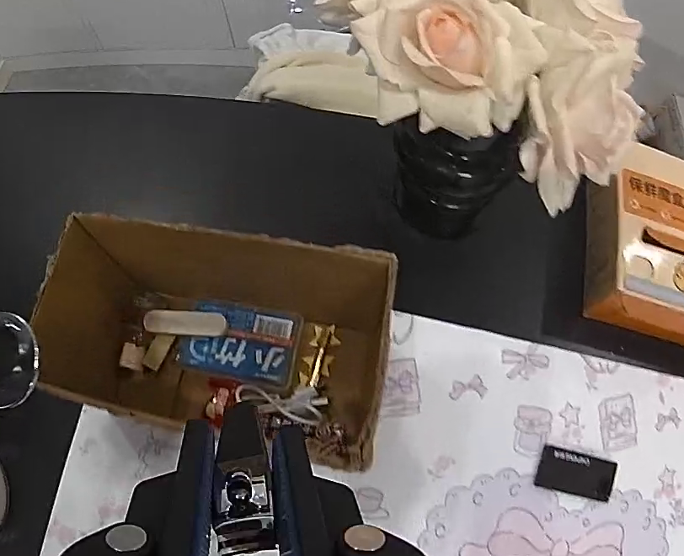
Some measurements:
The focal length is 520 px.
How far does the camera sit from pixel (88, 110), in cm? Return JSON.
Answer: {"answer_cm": 45.7}
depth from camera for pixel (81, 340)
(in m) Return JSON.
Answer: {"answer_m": 0.308}
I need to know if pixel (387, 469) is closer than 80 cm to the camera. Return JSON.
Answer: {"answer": true}
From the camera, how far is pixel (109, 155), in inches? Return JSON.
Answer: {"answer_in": 17.2}
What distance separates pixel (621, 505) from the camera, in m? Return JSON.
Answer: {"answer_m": 0.352}
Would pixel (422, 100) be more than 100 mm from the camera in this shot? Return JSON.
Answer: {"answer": true}
